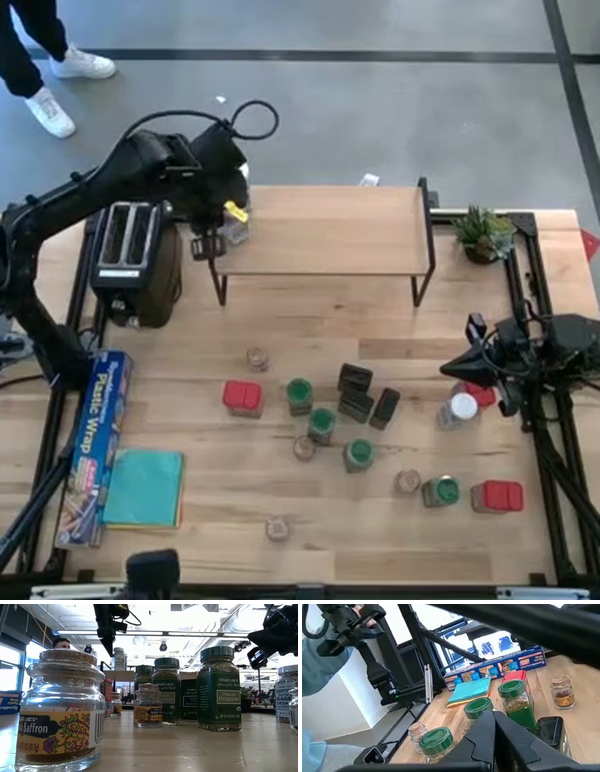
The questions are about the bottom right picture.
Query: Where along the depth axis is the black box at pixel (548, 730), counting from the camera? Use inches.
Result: approx. 9.7in
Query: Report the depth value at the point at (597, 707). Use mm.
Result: approx. 364mm
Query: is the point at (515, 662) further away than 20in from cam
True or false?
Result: true
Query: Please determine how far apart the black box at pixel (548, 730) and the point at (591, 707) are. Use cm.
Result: approx. 19.4cm
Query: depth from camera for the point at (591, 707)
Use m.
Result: approx. 0.373m
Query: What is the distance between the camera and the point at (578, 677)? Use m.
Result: approx. 0.491m
